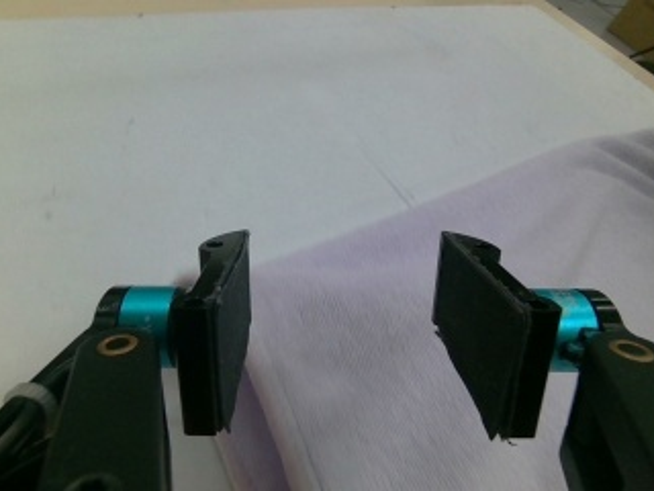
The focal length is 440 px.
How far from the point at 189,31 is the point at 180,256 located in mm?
165

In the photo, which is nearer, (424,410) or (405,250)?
(424,410)

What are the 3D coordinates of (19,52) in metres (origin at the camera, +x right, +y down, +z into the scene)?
(-0.150, -0.094, 0.204)

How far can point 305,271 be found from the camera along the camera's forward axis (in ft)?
0.57

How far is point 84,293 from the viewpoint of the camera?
0.465 feet

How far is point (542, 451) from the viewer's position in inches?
6.09

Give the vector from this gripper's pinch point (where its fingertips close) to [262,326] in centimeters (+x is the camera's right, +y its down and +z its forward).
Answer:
(-2.6, 2.2, 4.1)

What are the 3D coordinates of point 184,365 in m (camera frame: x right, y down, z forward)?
(-0.023, 0.020, 0.071)

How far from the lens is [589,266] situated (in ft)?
0.75

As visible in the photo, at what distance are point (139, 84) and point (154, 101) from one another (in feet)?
0.05

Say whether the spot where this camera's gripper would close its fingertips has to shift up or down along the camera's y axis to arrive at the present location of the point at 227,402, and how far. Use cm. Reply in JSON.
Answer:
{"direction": "down", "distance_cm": 2.1}

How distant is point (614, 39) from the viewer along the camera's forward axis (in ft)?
8.05

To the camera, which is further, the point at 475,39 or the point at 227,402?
the point at 475,39

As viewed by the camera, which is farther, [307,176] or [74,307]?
[307,176]

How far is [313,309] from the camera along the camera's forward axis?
0.16m

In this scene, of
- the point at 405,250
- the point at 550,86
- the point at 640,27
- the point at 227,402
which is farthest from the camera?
the point at 640,27

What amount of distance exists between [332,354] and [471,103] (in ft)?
0.71

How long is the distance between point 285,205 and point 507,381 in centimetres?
13.2

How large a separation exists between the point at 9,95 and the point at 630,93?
0.46m

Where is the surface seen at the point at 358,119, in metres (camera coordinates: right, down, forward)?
(0.017, -0.070, 0.248)

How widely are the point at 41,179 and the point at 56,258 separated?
3.9cm

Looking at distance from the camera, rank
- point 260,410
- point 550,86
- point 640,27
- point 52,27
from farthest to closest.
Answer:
1. point 640,27
2. point 550,86
3. point 52,27
4. point 260,410

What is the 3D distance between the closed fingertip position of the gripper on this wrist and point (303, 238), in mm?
72

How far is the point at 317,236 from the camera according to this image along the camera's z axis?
0.19 meters

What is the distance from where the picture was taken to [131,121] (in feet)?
0.65

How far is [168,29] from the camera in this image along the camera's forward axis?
25.2 cm

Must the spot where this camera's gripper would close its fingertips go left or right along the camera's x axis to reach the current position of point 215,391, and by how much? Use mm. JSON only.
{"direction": "left", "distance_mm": 22}
